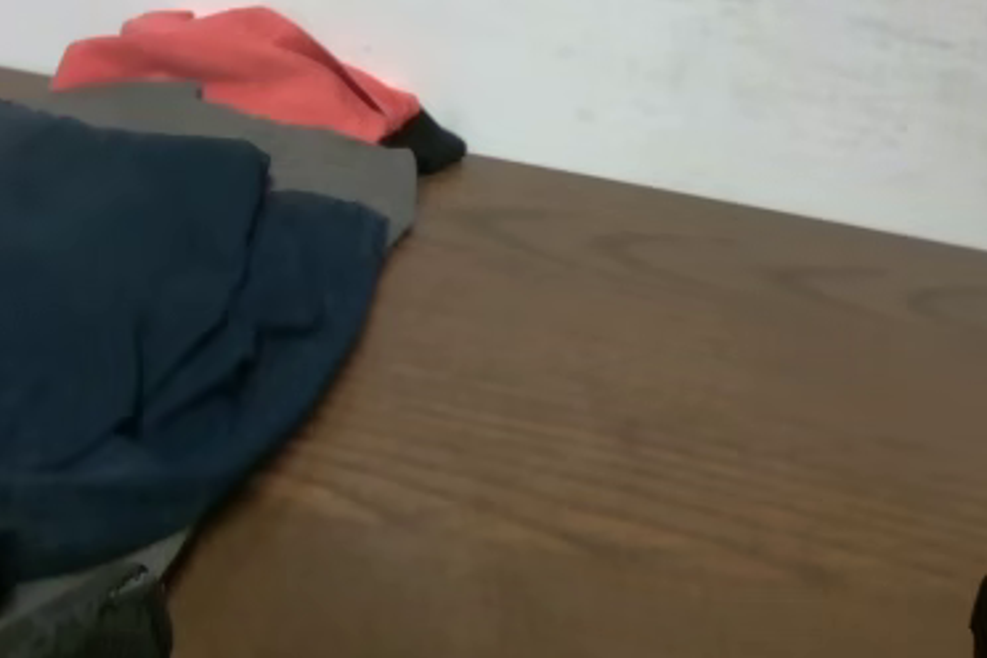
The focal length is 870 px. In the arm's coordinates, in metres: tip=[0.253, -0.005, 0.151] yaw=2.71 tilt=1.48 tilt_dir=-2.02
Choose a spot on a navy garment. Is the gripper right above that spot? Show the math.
Navy garment: pixel (41, 314)
Where the gripper would land: below the picture
Offset right in the picture ≈ -0.170 m
Offset up in the picture ≈ 0.197 m
Picture right, in the arm's axes = (cos(yaw), sin(yaw)) = (cos(2.71), sin(2.71)) = (-0.908, 0.418)
Picture up, in the arm's axes = (-sin(yaw), cos(yaw)) = (-0.418, -0.908)
Move = offset right · picture right + offset up · picture up = -0.170 · (-0.908, 0.418) + 0.197 · (-0.418, -0.908) = (0.072, -0.250) m
Goal = tip + move = (0.253, -0.005) + (0.072, -0.250) = (0.325, -0.255) m
Length of the move = √(0.072² + (-0.250)²) = 0.260 m
Lined up (within 0.02 m)? 0.260 ≥ 0.02, so no
